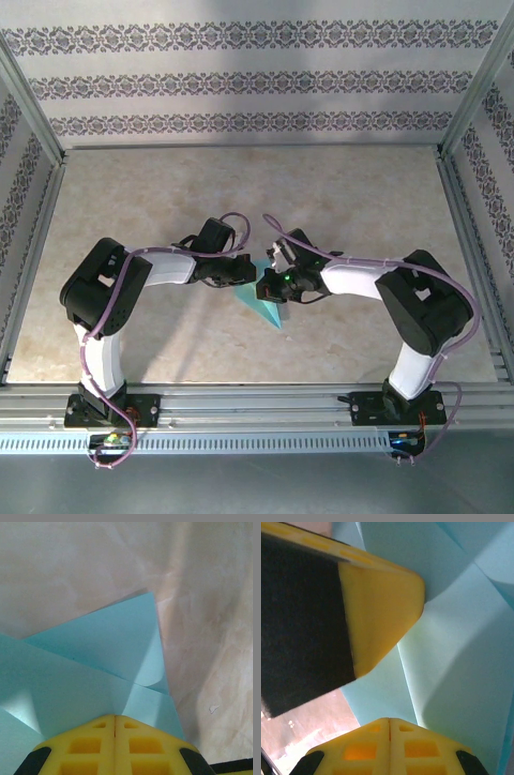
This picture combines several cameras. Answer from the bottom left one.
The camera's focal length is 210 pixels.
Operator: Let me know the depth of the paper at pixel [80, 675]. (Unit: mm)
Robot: 78 mm.
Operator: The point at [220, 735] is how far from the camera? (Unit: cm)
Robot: 18.5 cm.
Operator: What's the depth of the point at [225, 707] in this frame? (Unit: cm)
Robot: 18.6 cm.
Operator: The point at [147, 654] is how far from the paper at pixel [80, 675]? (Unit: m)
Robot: 0.040 m.
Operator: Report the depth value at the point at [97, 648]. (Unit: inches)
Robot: 3.3 in.
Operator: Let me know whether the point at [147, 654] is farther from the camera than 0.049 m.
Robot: Yes.
